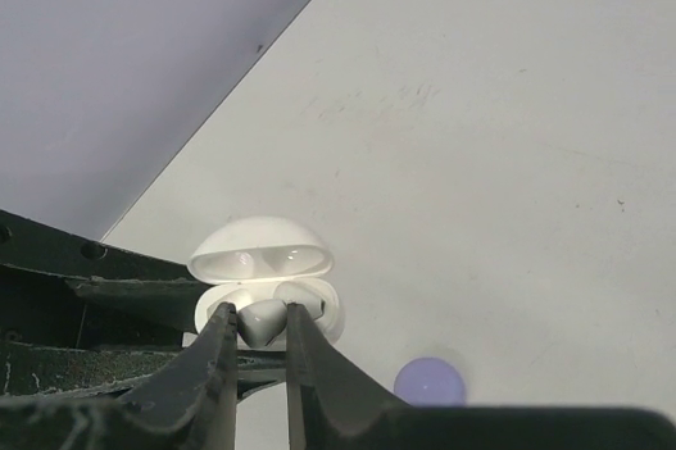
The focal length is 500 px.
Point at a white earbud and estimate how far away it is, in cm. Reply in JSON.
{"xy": [264, 321], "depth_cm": 15.3}
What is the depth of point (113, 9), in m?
0.62
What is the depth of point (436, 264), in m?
0.41
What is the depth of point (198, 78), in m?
0.74
